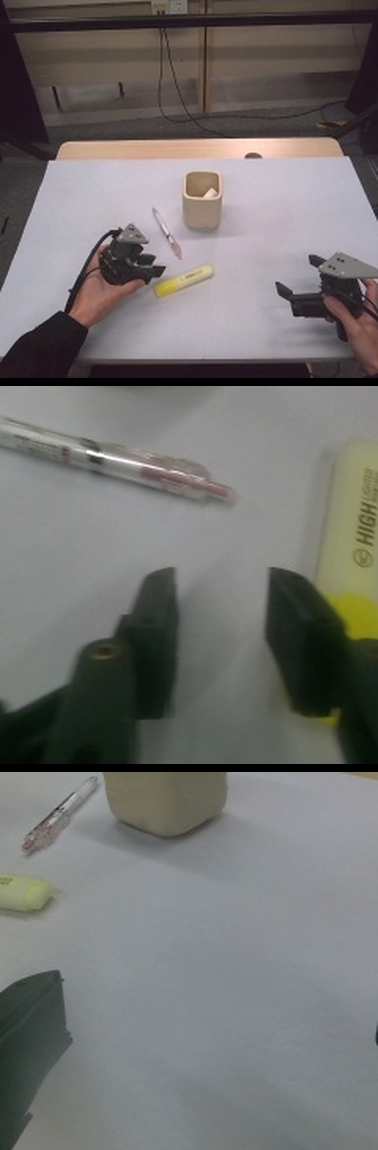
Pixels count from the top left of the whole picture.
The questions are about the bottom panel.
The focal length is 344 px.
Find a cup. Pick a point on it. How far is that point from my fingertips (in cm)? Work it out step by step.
Where the fingertips would meet: pixel (216, 980), depth ≈ 11.2 cm
Cup: pixel (166, 799), depth ≈ 23.8 cm
Forward = object depth - fingertip depth = 23.8 - 11.2 = 12.6 cm
Right of the fingertips ≈ -2.5 cm
Down from the fingertips ≈ -11.9 cm
Straight-line distance = √(forward² + right² + down²) = √(12.6² + (-2.5)² + (-11.9)²) = 17.5 cm
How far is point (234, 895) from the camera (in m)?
0.22
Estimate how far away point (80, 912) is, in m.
0.21
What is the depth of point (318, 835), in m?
0.27
